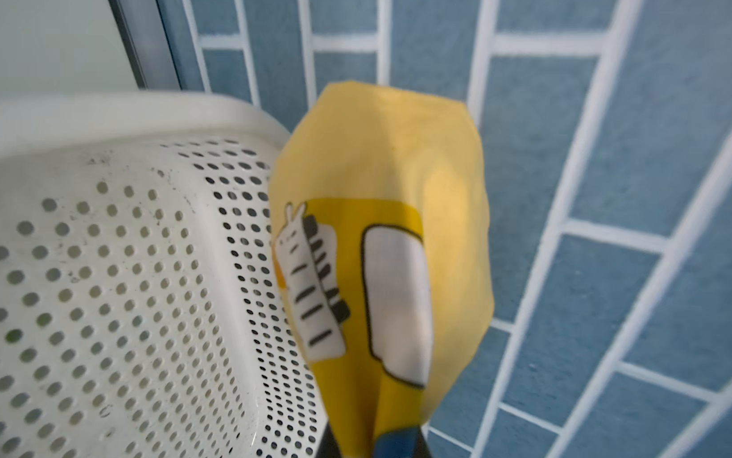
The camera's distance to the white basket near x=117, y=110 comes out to 3.4 inches.
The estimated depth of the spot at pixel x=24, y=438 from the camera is 6.1 inches.
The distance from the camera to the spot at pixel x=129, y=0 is 6.3 inches.
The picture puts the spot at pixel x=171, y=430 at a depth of 9.2 inches.
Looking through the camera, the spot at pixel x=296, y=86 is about 6.1 inches away.
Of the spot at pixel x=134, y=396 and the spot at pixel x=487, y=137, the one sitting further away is the spot at pixel x=134, y=396.
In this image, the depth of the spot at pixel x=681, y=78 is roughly 3.7 inches.
